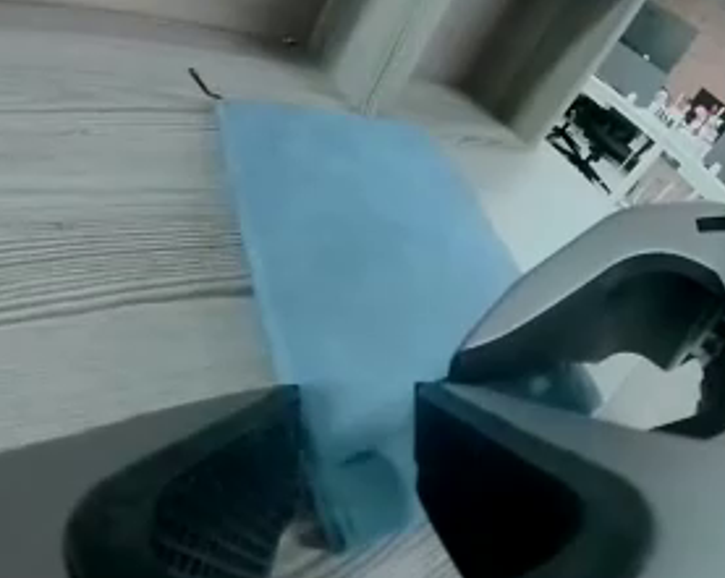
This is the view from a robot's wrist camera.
In the comparison between the point at x=681, y=113 and the point at x=140, y=333, the closer to the camera is the point at x=140, y=333.
The estimated depth of the point at x=446, y=200 from the camera is 8 inches.
In camera coordinates, the point at x=336, y=213 has a depth of 6 inches.
